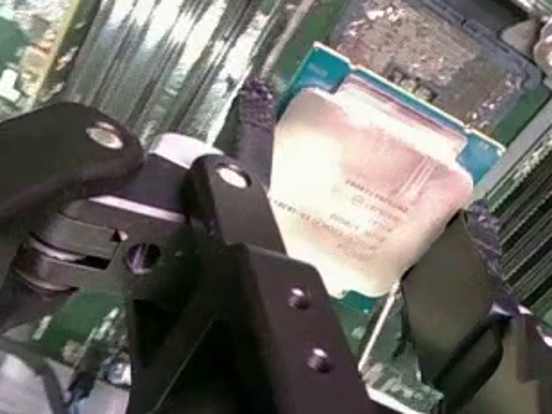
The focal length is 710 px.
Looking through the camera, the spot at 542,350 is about 11 cm away.
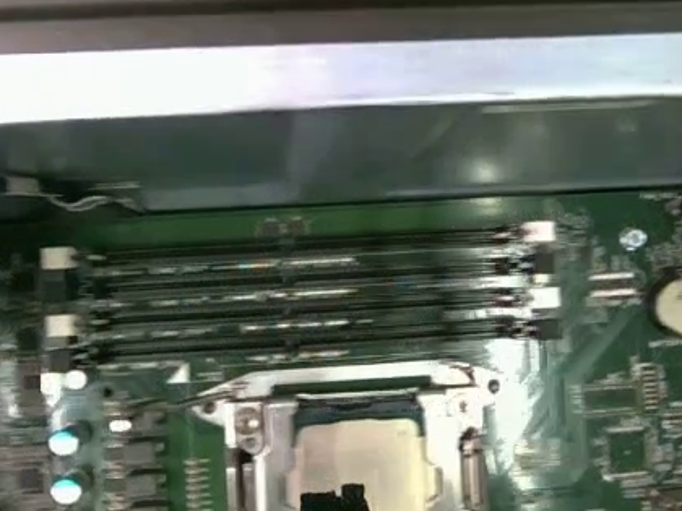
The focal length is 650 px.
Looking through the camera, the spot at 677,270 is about 23 cm away.
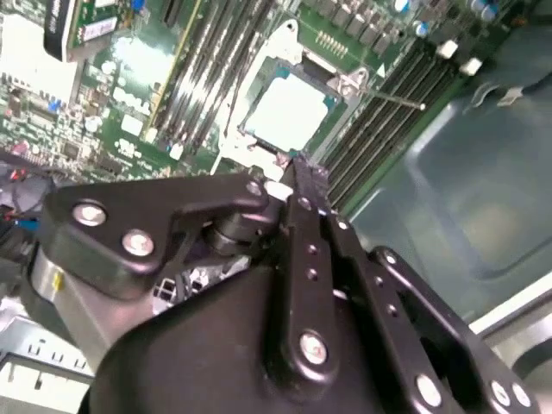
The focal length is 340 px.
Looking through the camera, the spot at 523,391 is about 8 cm away.
